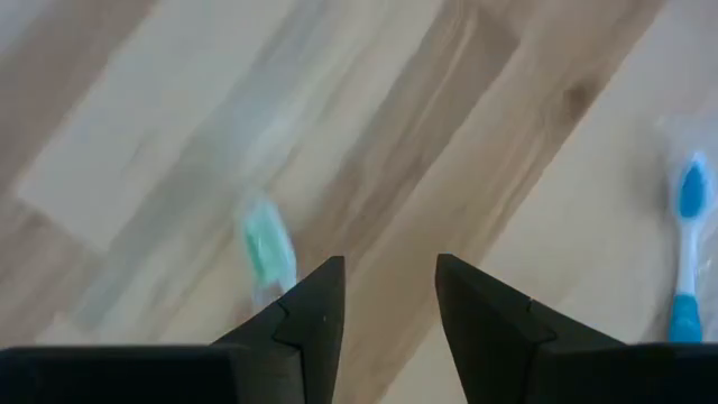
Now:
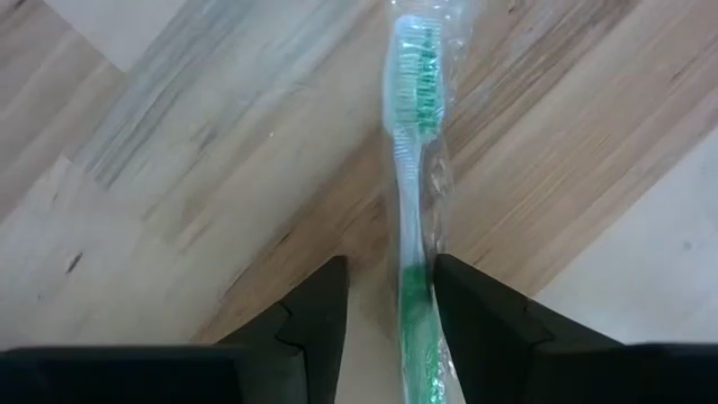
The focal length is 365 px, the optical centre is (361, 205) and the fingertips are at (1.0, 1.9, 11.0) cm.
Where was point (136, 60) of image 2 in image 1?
[106, 246]
